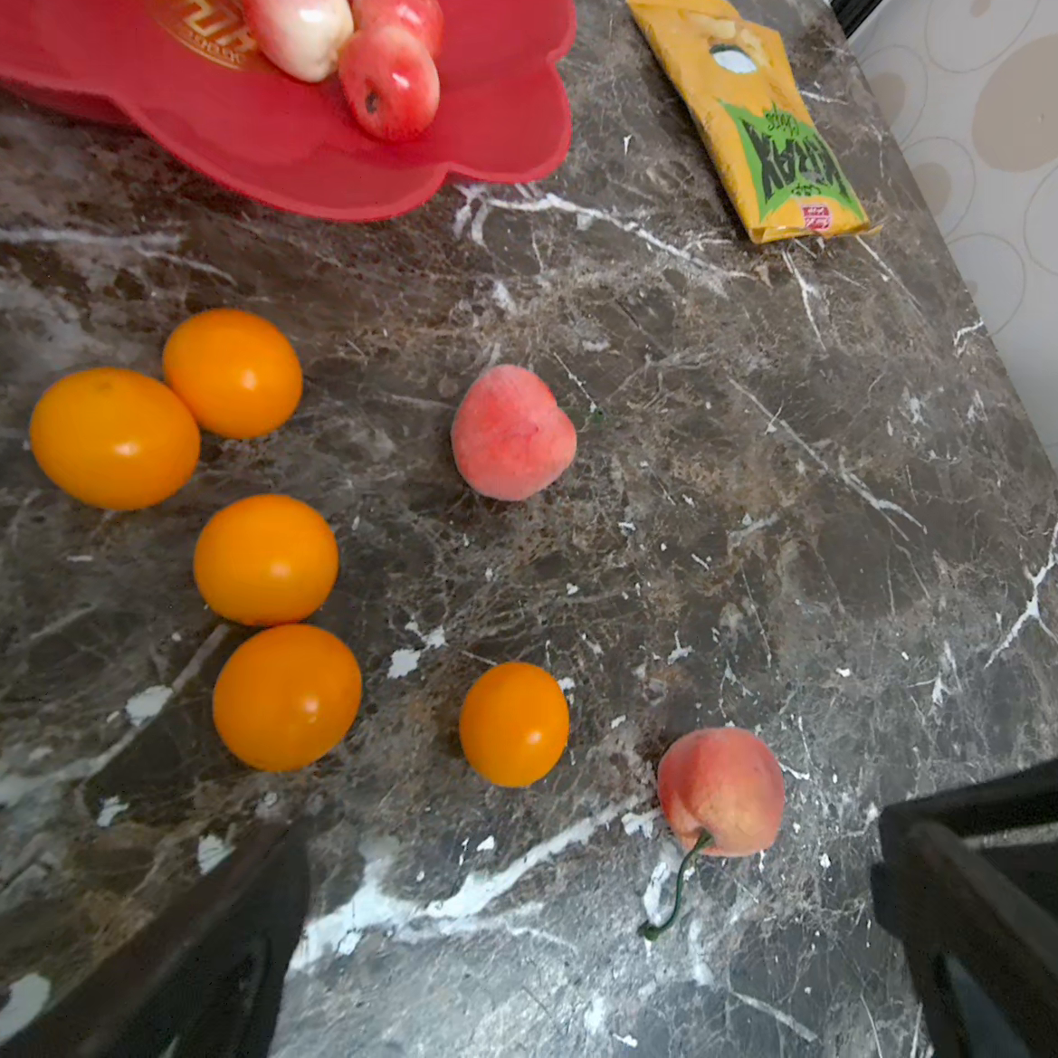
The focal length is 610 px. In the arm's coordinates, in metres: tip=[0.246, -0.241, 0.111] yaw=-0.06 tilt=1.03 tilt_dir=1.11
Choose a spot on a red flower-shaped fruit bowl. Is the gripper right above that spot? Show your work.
Red flower-shaped fruit bowl: at (133, 49)
Where the gripper would land: (401, 844)
Offset right in the picture ~ -0.122 m
Offset up in the picture ~ 0.223 m
Picture right, in the arm's axes = (cos(yaw), sin(yaw)) = (cos(-0.06), sin(-0.06)) = (0.998, -0.060)
Picture up, in the arm's axes = (-sin(yaw), cos(yaw)) = (0.060, 0.998)
Move = offset right * picture right + offset up * picture up = -0.122 * (0.998, -0.060) + 0.223 * (0.060, 0.998) = (-0.108, 0.230) m
Goal = tip + move = (0.246, -0.241) + (-0.108, 0.230) = (0.138, -0.011) m
Length of the move = sqrt((-0.108)**2 + 0.230**2) = 0.254 m
Lined up (within 0.02 m)? 0.254 >= 0.02, so no
